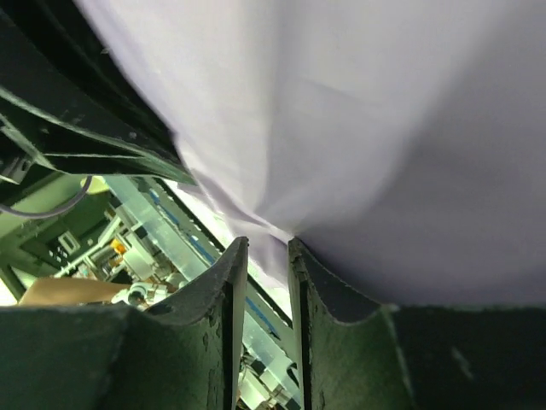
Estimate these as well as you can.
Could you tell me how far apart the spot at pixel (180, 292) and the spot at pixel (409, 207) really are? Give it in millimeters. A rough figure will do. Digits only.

63

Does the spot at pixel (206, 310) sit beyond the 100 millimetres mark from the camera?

No.

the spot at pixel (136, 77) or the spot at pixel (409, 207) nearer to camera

spot at pixel (409, 207)

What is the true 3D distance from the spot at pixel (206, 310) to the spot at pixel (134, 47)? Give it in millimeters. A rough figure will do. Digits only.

104

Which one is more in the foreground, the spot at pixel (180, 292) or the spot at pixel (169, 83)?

spot at pixel (180, 292)

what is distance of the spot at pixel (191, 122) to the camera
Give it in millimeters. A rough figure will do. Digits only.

133

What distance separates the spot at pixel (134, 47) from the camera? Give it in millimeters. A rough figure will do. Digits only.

125

